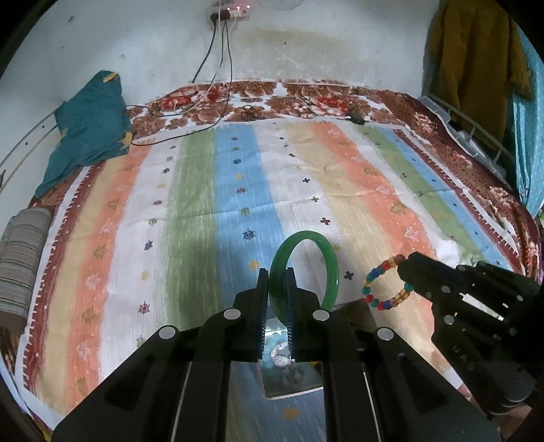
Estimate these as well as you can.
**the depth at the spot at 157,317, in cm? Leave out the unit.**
24.9

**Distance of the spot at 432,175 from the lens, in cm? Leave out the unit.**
55.2

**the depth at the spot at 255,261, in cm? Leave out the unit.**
33.2

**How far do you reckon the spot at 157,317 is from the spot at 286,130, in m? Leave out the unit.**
0.624

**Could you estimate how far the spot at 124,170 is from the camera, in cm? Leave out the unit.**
47.9

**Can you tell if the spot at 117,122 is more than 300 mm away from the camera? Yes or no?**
Yes.

